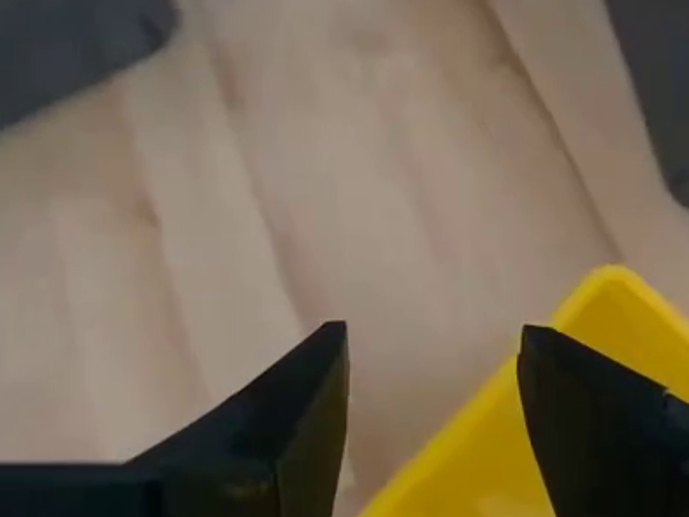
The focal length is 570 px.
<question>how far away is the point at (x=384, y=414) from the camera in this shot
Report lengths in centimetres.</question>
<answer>22.7 centimetres</answer>
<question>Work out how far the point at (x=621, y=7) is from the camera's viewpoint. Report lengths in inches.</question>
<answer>10.3 inches</answer>
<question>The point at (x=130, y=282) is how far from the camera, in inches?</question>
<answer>10.0 inches</answer>
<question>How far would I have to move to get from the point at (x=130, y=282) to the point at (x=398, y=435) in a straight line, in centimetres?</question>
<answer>13.1 centimetres</answer>
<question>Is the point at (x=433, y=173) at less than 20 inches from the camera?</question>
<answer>yep</answer>
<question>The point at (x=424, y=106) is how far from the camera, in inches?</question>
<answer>10.2 inches</answer>
